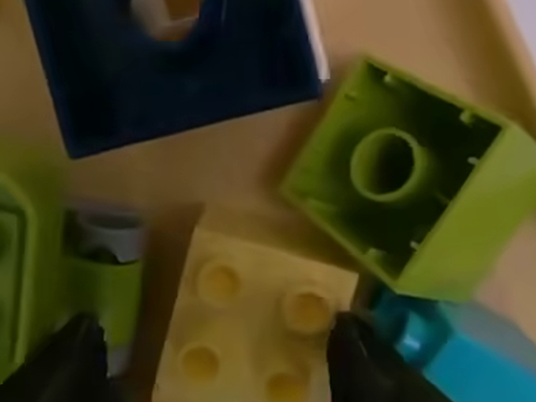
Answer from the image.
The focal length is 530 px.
Q: What move in the plane perpendicular to the gripper's axis makes the tool tip face the green block at pixel [418, 172] head-on?
1. left 1.4in, up 1.2in
2. left 1.4in, down 1.2in
3. right 1.4in, up 1.2in
4. right 1.4in, down 1.2in
A: 3.
Q: Check whether the cyan block at pixel [499, 376] sits less than 0.8in away from the jaw tips.
1. Yes
2. No
A: 2.
Q: how far ahead along the gripper direction is the pale yellow four-stud block at pixel [254, 329]
A: 0.3in
Q: Compute the lateral displacement of the pale yellow four-stud block at pixel [254, 329] from the center of the fingertips.
A: right 0.3in
